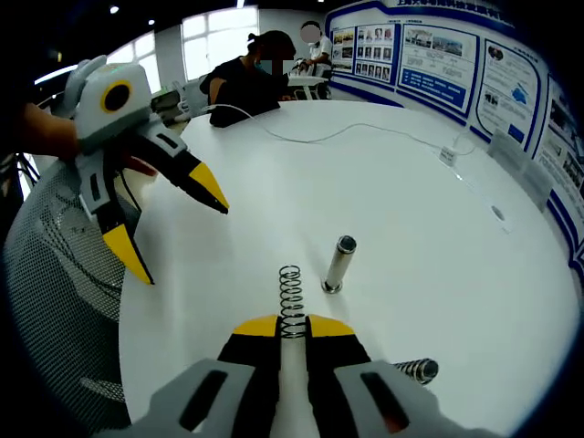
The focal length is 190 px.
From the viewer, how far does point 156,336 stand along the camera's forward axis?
0.111m

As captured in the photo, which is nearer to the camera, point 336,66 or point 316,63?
point 316,63

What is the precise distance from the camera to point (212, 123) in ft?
1.412

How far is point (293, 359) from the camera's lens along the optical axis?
0.111 meters

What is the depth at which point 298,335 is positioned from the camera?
12.3cm

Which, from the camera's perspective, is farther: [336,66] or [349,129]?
[336,66]

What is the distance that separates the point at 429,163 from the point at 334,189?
24.7 cm

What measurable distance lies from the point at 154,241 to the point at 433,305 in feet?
0.973

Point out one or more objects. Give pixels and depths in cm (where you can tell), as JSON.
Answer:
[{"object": "person", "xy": [251, 82], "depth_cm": 40.1}, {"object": "mesh office chair", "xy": [55, 301]}]

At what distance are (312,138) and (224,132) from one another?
0.207m

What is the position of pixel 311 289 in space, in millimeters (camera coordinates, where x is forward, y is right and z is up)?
(149, 13, -51)

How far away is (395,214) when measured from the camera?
20.7 cm

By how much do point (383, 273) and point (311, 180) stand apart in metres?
0.150

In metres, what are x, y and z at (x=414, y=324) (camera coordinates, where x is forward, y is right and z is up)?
(0.122, 0.099, -0.081)

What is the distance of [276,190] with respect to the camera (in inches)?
9.22

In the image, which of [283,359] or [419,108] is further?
[419,108]

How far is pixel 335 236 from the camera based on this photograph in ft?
0.607

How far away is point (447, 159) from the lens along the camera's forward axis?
1.000ft
